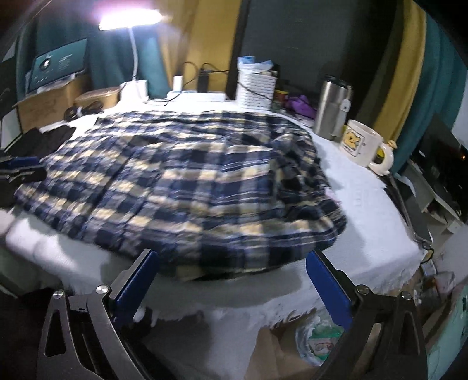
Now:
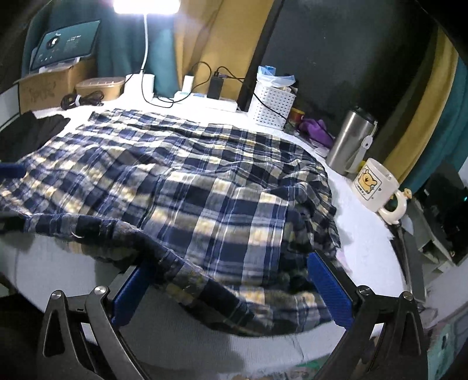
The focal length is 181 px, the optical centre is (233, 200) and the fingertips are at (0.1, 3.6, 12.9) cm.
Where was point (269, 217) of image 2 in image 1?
[256, 159]
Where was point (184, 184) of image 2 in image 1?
[187, 150]
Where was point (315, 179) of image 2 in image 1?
[299, 139]
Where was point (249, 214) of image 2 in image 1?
[241, 161]
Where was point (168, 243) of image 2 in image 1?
[179, 190]
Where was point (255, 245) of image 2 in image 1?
[248, 179]
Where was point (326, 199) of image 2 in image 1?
[312, 154]
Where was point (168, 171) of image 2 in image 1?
[173, 145]
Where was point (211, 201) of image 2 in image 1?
[210, 158]
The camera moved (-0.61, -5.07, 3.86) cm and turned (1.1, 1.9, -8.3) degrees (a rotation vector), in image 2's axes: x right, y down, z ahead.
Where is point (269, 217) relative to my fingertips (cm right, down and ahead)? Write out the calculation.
In image 1: (256, 159)
Lens distortion: small
Corrected for the turn = (256, 159) rotated by (-1.1, -1.9, 8.3) degrees = (255, 166)
Shift in y = 166 - 217 = -51 px
Pixels from centre = 166 - 200 = -34 px
Depth = (focal length * move down - pixels from centre * move ahead) / shift = (181 * (-5.07) - (-34) * 3.86) / (-51) = (-917.67 - (-131.24)) / (-51) = -786.43 / (-51) = 15.4 cm
Right of the camera = (x - centre x) * depth / focal length = (269 - 233) * 15.4 / 181 = 3.1 cm
Down from the camera = (y - centre y) * depth / focal length = (217 - 200) * 15.4 / 181 = 1.4 cm
From the fingertips = (right, down, depth) - fingertips = (3.1, 1.4, 15.4) - (0.1, 3.6, 12.9) = (3.0, -2.2, 2.5) cm
Between the fingers? no
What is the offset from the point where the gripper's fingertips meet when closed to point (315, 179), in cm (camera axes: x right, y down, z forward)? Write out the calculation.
In image 1: (299, 139)
Lens distortion: too large to triangulate
Depth ≈ 25.8 cm
Right of the camera ≈ 12.6 cm
Down from the camera ≈ -3.3 cm
From the fingertips = (right, down, depth) - fingertips = (12.6, -3.3, 25.8) - (0.1, 3.6, 12.9) = (12.5, -6.9, 12.9) cm
Between the fingers? no
